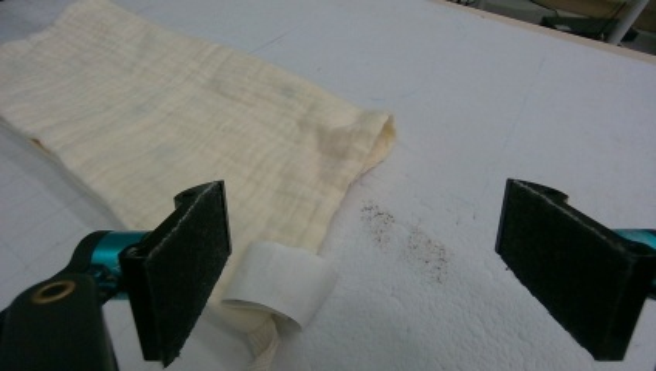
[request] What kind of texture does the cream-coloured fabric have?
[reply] It has a crinkled, wrinkly texture.
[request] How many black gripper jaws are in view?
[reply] Two jaws.
[request] Find the depth of the spot at (31, 50). Give it in centimetres.
[reply] 27.1
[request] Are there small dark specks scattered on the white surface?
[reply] Yes, there are small dark specks scattered on the white surface.
[request] how far the spot at (426, 54) from the spot at (31, 50)
Give it in centimetres.
[reply] 32.5
[request] How far is the spot at (426, 54) from me, looking through this camera (centimetres)?
[reply] 28.8
[request] If you stretched a string from the cloth at (192, 116) straight to the spot at (378, 306), how long would it be (centimetres)?
[reply] 16.7
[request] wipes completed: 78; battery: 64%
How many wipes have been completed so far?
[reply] 78 wipes have been completed so far.
